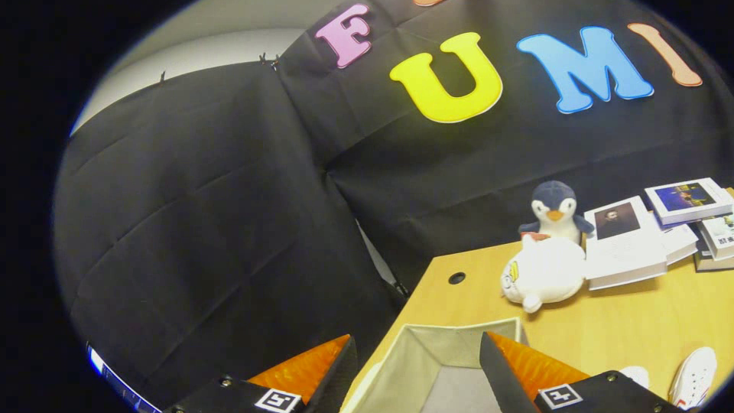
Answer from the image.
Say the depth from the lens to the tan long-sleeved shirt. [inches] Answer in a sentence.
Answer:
I can't spot any tan long-sleeved shirt.
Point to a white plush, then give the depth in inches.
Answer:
[544, 273], 14 inches
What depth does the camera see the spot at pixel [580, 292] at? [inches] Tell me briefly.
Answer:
13 inches from the camera.
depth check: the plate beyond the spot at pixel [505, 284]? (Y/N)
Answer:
There isn't a plate in this view.
